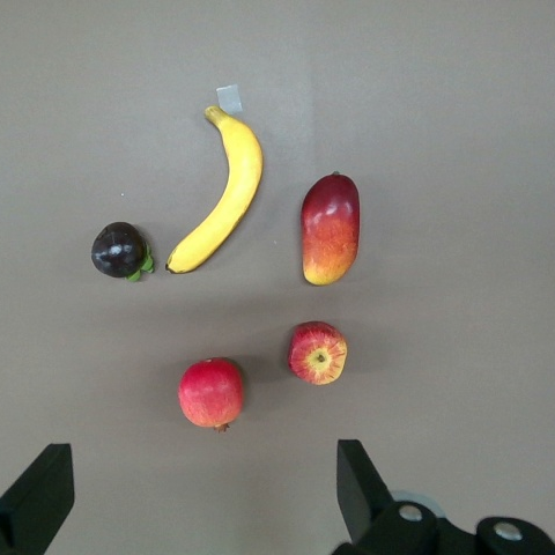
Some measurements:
Prompt: Going left to right through the image, is the apple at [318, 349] the first of the apple and the pomegranate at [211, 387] you would count?
Response: no

Prompt: In a mirror-image copy of this photo, is the apple to the left or right of the pomegranate?
Response: left

